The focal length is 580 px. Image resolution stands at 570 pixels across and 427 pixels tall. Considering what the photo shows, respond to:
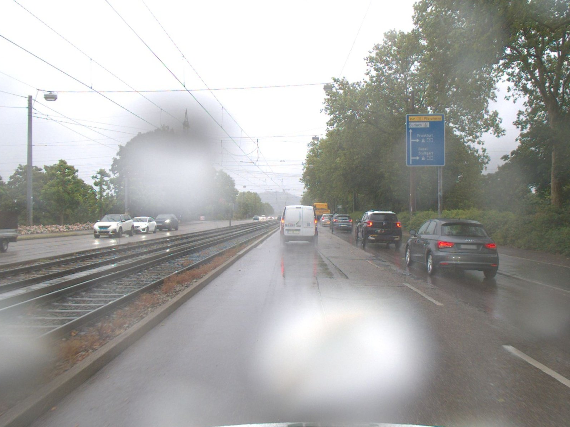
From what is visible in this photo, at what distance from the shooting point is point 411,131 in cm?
3900

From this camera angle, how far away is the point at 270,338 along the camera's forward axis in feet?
23.0

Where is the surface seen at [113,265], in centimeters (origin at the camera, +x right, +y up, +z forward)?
(-559, -162, 1894)

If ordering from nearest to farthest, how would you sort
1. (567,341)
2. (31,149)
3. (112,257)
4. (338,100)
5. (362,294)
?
(567,341)
(362,294)
(112,257)
(338,100)
(31,149)

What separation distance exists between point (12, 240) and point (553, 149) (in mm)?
24482

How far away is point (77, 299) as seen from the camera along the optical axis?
1156 centimetres

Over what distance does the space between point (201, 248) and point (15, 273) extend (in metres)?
11.0

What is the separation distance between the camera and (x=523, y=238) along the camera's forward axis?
24.2m

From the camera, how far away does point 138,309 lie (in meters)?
9.63

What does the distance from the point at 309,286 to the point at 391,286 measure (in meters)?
13.4

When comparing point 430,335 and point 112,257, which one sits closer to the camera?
point 430,335

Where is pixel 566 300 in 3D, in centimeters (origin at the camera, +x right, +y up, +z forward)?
(532, -157, 1072)

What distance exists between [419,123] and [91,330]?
33722mm

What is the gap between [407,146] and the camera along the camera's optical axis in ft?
128

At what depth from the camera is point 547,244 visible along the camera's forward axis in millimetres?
21667

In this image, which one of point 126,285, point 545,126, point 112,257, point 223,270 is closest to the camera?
point 126,285

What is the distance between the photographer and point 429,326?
7.80 meters

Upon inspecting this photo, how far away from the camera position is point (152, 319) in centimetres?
771

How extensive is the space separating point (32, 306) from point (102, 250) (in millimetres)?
16666

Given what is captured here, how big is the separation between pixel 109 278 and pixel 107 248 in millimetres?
13241

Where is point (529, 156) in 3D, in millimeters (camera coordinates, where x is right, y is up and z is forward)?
(11337, 2540, 26333)

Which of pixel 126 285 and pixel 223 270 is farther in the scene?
pixel 223 270

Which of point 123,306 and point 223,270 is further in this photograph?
point 223,270
